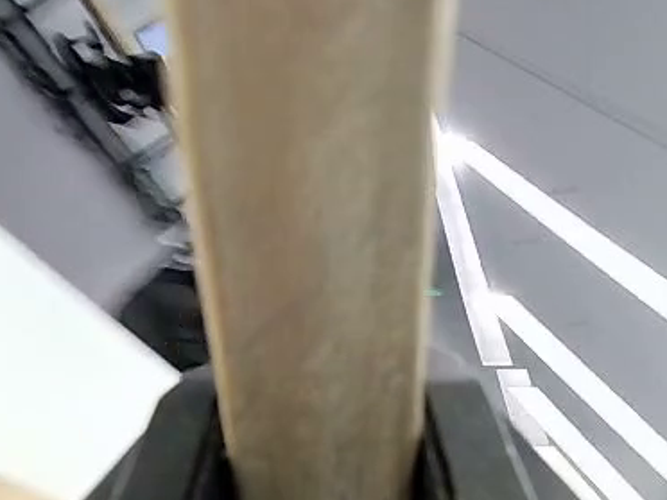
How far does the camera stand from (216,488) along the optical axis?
0.201 ft

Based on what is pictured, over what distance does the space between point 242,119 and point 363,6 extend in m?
0.016

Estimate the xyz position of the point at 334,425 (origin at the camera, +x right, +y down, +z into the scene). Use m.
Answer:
(0.000, 0.021, 0.063)

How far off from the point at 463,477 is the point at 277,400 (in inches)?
0.89

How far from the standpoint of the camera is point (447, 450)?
0.203 ft

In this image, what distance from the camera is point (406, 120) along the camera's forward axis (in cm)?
6.0

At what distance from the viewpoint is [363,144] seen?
6.0 cm

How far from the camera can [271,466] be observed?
63 mm

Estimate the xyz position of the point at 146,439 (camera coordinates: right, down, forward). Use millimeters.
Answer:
(-23, 23, 62)

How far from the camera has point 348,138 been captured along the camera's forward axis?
0.059 m

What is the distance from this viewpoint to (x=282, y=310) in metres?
0.060

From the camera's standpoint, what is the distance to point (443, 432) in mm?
65

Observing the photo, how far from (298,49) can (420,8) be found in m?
0.012

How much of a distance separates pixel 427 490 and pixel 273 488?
1.9 centimetres

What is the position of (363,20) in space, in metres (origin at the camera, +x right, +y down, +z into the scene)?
(0.003, -0.022, 0.058)

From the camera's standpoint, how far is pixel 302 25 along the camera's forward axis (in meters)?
0.058
